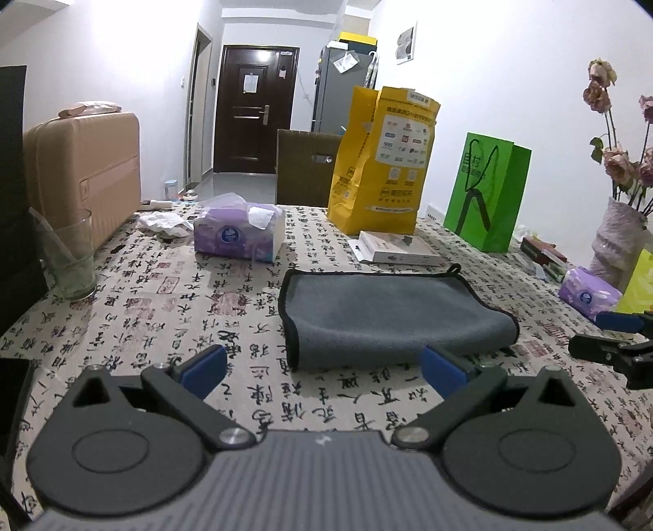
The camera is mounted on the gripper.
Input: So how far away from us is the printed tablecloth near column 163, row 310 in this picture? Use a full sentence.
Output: Relative to the camera, the printed tablecloth near column 163, row 310 sits at a depth of 326 mm.
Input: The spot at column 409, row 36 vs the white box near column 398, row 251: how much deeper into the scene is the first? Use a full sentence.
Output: The spot at column 409, row 36 sits deeper in the scene than the white box near column 398, row 251, by 1246 mm.
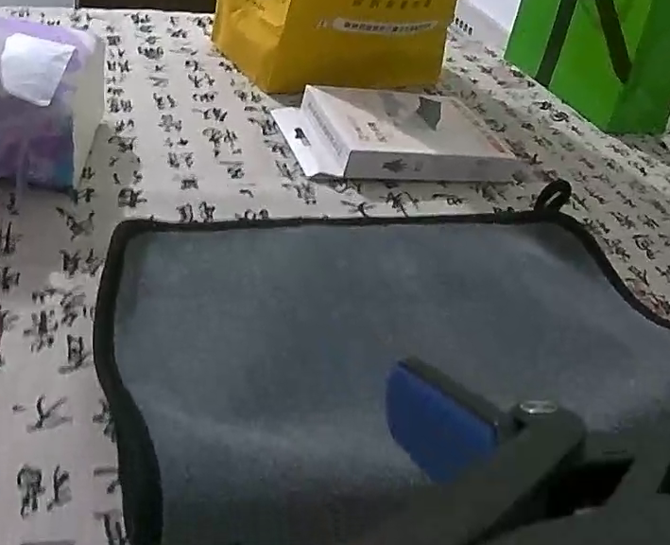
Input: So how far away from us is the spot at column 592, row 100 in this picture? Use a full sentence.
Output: Relative to the camera, the spot at column 592, row 100 sits at a depth of 630 mm.
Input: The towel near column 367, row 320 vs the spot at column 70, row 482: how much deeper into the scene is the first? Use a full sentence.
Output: The towel near column 367, row 320 sits deeper in the scene than the spot at column 70, row 482, by 87 mm.
